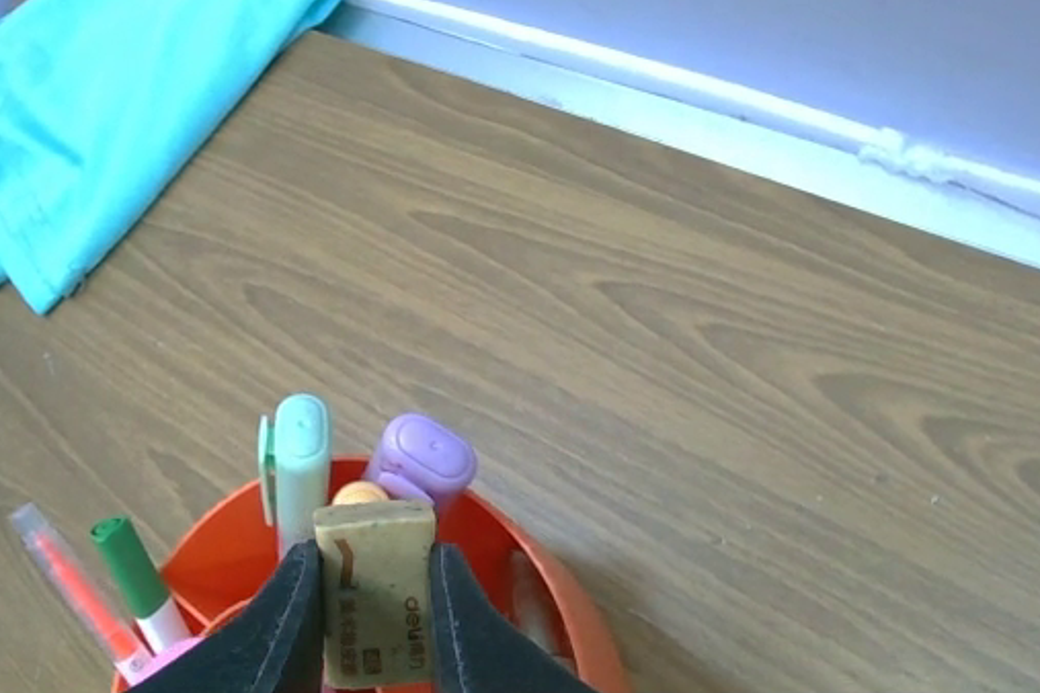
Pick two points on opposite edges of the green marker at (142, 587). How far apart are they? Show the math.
Real span: about 4.3 cm
Edge pixels: (106, 519), (171, 642)
Span in the image = sqrt((171 - 106)^2 + (642 - 519)^2) = 139 px
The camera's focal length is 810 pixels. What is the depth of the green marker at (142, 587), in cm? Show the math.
Depth = focal length * real span / span in the image = 810 * 4.3 / 139 = 25.1 cm
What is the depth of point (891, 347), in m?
0.275
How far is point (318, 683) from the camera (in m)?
0.116
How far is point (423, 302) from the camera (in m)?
0.358
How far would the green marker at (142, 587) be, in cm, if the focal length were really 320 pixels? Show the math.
Depth = focal length * real span / span in the image = 320 * 4.3 / 139 = 9.9 cm
